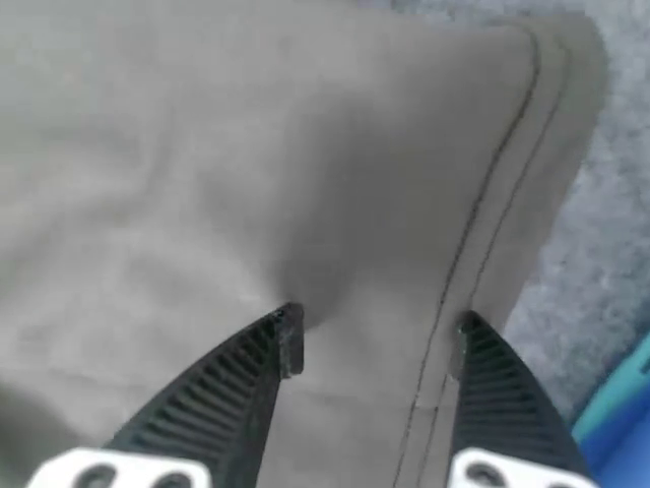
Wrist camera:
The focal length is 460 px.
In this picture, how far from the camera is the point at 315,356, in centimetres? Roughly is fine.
14
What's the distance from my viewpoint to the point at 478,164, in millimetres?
115
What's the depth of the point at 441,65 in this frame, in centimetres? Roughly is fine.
11
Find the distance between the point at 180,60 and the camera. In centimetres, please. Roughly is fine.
11
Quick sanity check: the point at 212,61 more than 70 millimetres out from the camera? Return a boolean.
True
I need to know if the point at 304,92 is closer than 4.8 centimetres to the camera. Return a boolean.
False
